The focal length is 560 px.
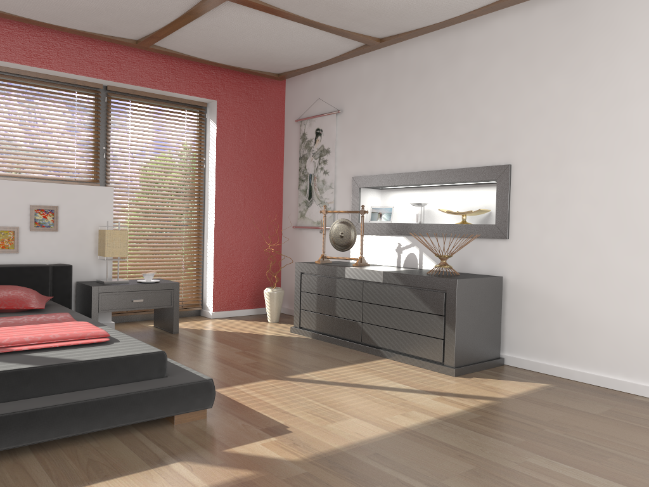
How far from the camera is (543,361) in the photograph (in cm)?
365

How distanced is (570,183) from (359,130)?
2.03 m

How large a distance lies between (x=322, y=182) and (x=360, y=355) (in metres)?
1.97

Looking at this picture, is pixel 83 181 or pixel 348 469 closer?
pixel 348 469

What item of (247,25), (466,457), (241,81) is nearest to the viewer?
(466,457)

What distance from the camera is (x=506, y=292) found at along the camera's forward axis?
3.87m

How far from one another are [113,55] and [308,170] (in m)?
2.02

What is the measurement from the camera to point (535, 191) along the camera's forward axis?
12.1ft

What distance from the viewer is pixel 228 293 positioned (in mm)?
5558

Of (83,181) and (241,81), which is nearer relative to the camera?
(83,181)

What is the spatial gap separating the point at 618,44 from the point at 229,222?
11.8 feet

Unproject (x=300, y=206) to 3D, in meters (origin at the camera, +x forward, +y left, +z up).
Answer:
(5.67, 0.25, 0.37)

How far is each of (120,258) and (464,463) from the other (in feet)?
12.4

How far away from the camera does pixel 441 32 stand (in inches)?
170

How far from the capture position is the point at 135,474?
2.02m

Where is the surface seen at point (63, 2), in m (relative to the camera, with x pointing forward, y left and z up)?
(3.64, 1.69, 1.56)

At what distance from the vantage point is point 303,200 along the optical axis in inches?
221

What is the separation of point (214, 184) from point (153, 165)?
23.3 inches

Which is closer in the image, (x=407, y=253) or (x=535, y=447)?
(x=535, y=447)

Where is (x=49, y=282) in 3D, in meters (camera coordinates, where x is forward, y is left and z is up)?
(4.25, 2.08, -0.29)

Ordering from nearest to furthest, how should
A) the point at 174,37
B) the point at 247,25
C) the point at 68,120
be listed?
1. the point at 247,25
2. the point at 174,37
3. the point at 68,120

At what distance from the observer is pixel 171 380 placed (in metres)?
2.58

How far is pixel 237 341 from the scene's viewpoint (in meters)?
4.40
